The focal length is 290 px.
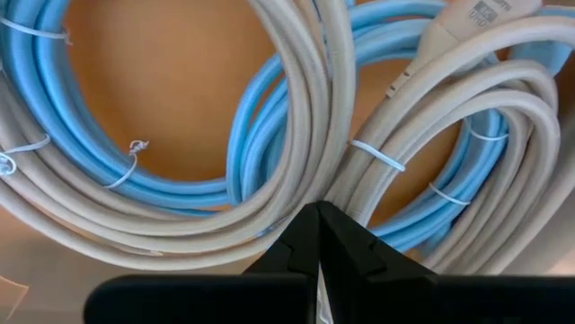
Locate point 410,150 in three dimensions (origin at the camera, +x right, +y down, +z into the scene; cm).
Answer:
(4.5, -0.5, 10.6)

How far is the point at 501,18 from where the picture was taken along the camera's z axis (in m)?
0.100

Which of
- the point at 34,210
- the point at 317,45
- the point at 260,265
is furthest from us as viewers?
the point at 34,210

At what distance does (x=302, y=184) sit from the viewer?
0.119 m

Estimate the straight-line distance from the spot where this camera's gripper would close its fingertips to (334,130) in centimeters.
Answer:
3.2

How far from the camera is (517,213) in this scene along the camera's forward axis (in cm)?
14.1

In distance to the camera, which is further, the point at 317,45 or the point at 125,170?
the point at 125,170

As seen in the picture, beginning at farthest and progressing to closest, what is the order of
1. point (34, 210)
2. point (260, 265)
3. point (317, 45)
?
1. point (34, 210)
2. point (317, 45)
3. point (260, 265)

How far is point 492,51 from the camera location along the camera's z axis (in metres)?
0.107

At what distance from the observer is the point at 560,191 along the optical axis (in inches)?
5.24

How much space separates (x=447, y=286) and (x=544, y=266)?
0.164 metres

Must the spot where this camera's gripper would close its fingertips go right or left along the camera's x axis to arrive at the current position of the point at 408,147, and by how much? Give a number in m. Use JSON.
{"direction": "right", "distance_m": 0.033}

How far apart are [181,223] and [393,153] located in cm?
9.6

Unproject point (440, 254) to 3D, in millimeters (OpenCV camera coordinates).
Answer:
(81, 47, 152)

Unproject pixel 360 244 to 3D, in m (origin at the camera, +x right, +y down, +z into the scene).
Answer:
(0.018, 0.020, 0.071)

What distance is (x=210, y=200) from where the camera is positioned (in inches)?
5.59

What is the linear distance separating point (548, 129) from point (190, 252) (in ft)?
0.546

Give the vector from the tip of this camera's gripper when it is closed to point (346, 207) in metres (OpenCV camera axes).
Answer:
(0.012, -0.002, 0.004)

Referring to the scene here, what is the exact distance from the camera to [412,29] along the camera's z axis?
0.110m

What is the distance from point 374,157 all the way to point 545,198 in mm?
97

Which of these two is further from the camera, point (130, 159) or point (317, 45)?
point (130, 159)

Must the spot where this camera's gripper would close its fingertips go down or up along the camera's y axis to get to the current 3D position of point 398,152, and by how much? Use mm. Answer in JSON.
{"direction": "up", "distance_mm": 23}

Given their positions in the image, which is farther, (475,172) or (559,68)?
(475,172)

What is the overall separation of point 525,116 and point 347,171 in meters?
0.084

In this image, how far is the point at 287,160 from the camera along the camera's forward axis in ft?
0.382

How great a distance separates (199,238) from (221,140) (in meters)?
0.047

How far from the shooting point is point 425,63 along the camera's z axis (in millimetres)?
103
